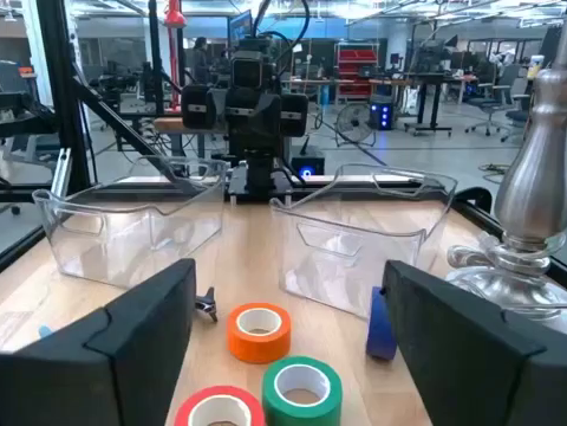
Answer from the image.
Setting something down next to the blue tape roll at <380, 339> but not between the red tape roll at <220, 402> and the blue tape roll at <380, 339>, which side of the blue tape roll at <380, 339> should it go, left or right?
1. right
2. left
1

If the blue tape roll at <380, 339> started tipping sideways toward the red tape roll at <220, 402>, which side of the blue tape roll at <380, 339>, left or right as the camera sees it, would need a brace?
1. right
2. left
2

